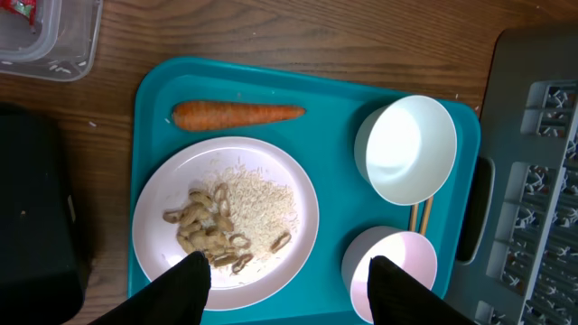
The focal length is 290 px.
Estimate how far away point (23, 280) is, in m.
0.27
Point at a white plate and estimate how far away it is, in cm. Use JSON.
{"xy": [215, 154], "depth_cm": 29.0}
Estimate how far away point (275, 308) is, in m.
0.35
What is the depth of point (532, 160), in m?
0.34
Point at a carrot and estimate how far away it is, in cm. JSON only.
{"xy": [197, 116], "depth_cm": 26.0}
